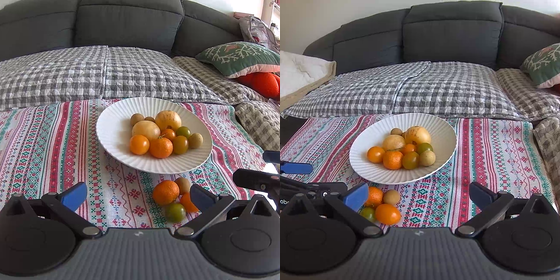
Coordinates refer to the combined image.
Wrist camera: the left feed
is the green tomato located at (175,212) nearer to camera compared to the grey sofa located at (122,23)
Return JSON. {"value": true}
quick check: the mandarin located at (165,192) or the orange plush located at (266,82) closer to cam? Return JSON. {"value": "mandarin"}
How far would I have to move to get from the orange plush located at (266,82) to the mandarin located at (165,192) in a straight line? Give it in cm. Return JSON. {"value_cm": 65.6}
